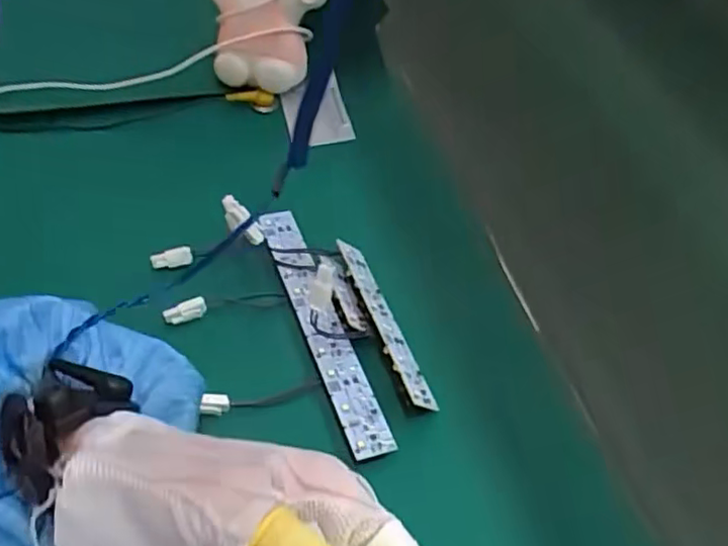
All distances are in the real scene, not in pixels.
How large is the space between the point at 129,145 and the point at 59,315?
0.286 meters

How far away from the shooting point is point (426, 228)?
25.97 inches

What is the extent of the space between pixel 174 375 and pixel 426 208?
36.6 centimetres

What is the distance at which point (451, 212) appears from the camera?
0.649 meters

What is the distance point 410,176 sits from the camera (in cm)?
60.2

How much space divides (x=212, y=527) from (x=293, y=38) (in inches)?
17.77

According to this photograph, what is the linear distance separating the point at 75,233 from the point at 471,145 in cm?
35.8

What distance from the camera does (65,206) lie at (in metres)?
0.560

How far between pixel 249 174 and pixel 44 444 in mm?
354

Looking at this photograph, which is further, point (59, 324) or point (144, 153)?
point (144, 153)

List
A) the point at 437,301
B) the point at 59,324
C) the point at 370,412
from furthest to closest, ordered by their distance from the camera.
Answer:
the point at 437,301
the point at 370,412
the point at 59,324

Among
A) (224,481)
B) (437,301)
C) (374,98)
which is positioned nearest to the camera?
(224,481)

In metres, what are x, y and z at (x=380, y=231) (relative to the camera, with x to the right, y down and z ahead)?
(0.016, -0.041, 0.656)

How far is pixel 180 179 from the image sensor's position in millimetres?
558

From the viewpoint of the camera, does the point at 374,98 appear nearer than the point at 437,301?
Yes

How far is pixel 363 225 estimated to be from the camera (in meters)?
0.648

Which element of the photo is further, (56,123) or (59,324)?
(56,123)

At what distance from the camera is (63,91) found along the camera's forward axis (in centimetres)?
54.3

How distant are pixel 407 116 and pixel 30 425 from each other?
39.9 cm

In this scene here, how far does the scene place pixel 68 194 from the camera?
55.1cm

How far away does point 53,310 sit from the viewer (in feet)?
0.958

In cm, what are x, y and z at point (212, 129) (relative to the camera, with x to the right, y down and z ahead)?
(-12.6, -11.8, 54.7)

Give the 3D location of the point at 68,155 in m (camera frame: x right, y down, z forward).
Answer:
(-0.247, -0.098, 0.539)
